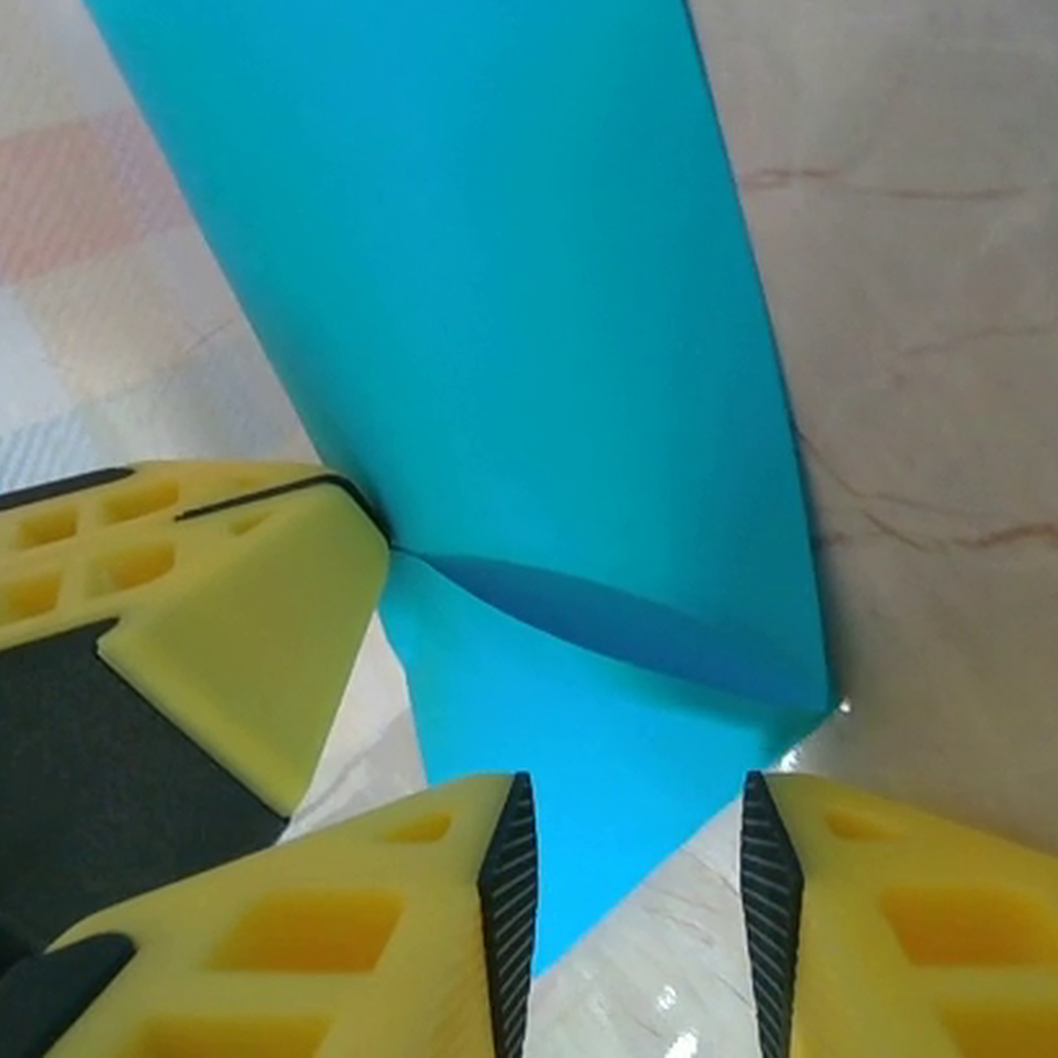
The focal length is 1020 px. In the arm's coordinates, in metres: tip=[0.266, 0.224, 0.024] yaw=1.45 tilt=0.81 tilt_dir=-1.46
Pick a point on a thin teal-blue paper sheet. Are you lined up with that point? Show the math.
Thin teal-blue paper sheet: at (402, 42)
Going straight down, the gripper lands at: (742, 732)
Error right in the picture ≈ -0.041 m
Error up in the picture ≈ 0.059 m
Picture right, in the arm's axes = (cos(yaw), sin(yaw)) = (cos(1.45), sin(1.45)) = (0.121, 0.993)
Picture up, in the arm's axes = (-sin(yaw), cos(yaw)) = (-0.993, 0.121)
Move = error right × picture right + error up × picture up = -0.041 × (0.121, 0.993) + 0.059 × (-0.993, 0.121) = (-0.064, -0.034) m
New position = tip + move = (0.266, 0.224) + (-0.064, -0.034) = (0.202, 0.190) m
Length of the move = √((-0.064)² + (-0.034)²) = 0.072 m
Lined up (within 0.02 m)? 0.072 ≥ 0.02, so no
